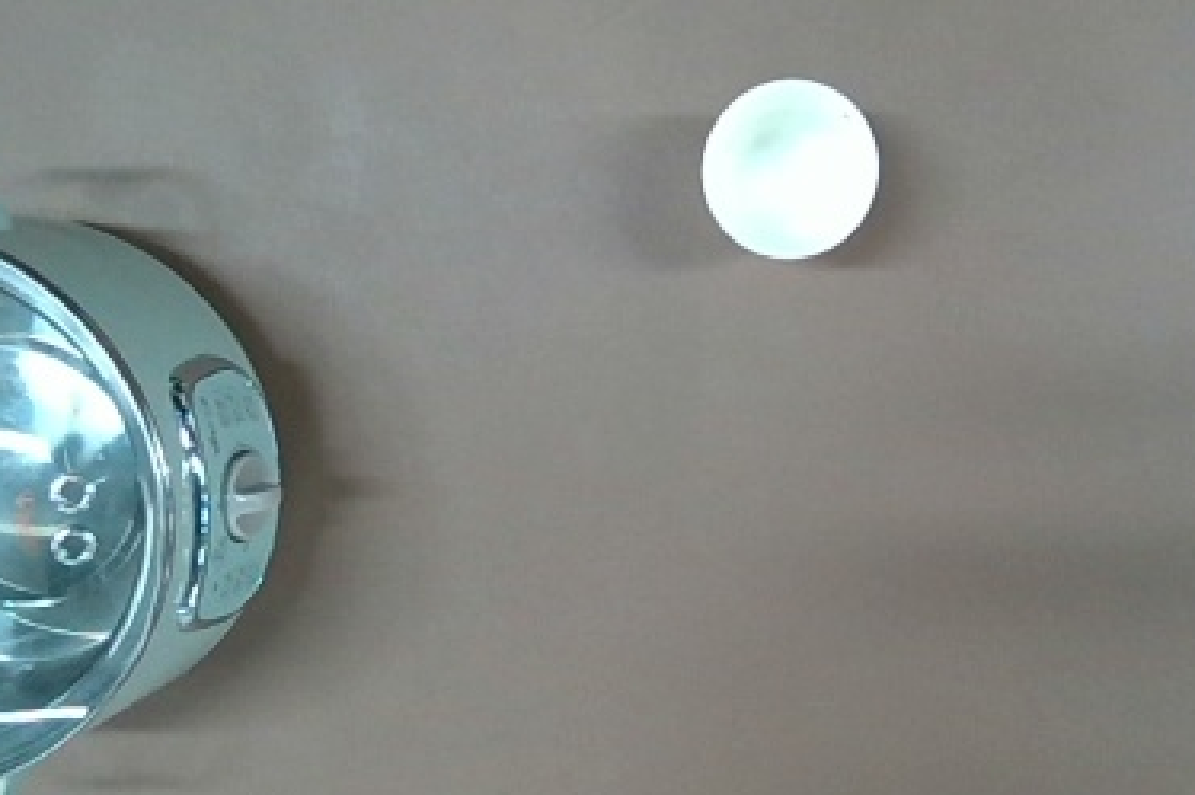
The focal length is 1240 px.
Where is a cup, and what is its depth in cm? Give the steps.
Pixel: (794, 170)
Edge pixels: (701, 170), (880, 170)
Size in the image = 880 - 701 = 179 px
Physical size ≈ 8.0 cm
Distance = focal length * physical size / size in the image = 1240 * 8.0 / 179 = 55.4 cm
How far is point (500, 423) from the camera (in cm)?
63.6
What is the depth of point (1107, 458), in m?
0.64
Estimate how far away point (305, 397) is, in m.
0.64
